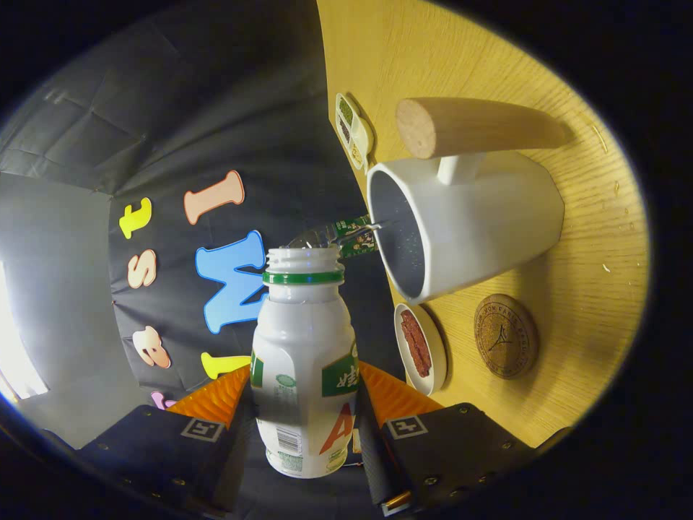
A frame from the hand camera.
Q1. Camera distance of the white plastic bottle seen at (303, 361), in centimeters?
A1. 9.1

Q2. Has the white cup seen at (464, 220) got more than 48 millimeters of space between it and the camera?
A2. Yes

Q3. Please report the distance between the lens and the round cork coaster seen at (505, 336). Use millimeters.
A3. 154

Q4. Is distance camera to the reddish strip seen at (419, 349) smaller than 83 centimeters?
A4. Yes

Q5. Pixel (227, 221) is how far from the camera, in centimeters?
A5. 74.3

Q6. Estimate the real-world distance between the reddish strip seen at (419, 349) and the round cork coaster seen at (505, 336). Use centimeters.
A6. 20.4

